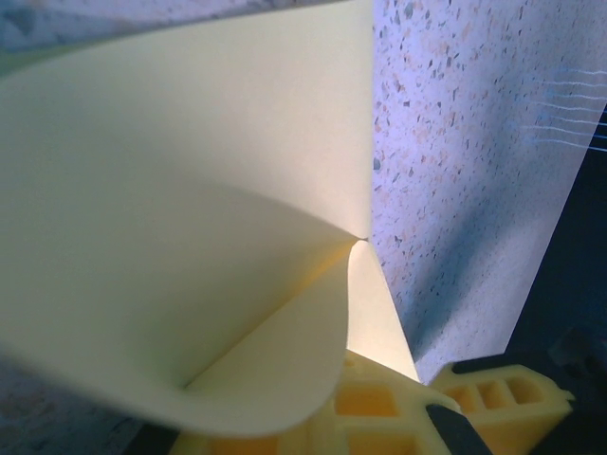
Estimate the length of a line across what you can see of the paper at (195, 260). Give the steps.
Actual span ≈ 5.9 cm
Opposite edges: (168, 29), (216, 434)
Span in the image = √((216 - 168)² + (434 - 29)²) = 408 px
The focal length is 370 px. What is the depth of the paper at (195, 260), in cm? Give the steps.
Distance = focal length · actual span / span in the image = 370 · 5.9 / 408 = 5.4 cm
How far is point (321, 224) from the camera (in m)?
0.081
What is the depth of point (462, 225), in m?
0.169
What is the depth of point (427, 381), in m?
0.224
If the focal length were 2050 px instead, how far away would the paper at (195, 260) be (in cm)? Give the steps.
Distance = focal length · actual span / span in the image = 2050 · 5.9 / 408 = 29.6 cm
